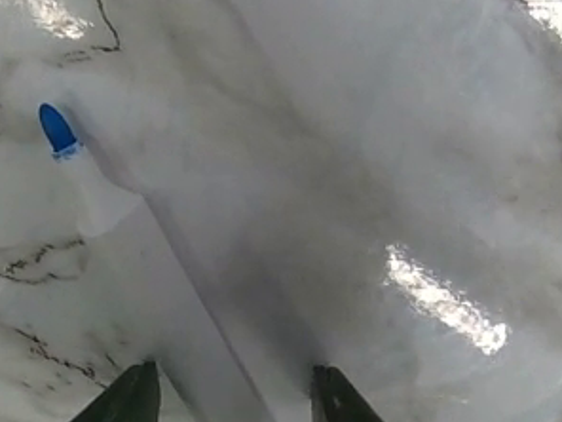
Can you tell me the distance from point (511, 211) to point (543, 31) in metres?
0.031

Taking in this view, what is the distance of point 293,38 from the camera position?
120 mm

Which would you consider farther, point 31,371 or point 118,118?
point 31,371

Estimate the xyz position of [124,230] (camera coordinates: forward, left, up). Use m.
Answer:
(0.133, 0.028, -0.004)

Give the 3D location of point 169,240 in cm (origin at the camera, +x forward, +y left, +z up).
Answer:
(13.5, 2.0, -0.5)

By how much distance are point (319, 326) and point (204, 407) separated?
0.102 ft

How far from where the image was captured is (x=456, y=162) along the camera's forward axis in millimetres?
129

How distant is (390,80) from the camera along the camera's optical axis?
0.402 feet

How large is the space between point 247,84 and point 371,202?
0.098ft

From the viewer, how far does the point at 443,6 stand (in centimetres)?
11.8

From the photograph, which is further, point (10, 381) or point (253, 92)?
point (10, 381)

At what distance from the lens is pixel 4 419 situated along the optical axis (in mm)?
153

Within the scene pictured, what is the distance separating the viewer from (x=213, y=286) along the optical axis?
13.9cm

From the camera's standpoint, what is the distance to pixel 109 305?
0.140 metres

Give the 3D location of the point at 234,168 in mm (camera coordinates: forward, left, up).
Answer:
(129, 8, 7)

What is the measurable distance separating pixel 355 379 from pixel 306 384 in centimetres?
1.0

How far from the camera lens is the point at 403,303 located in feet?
0.463

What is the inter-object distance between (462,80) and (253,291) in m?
0.052

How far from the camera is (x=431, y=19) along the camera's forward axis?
0.389ft
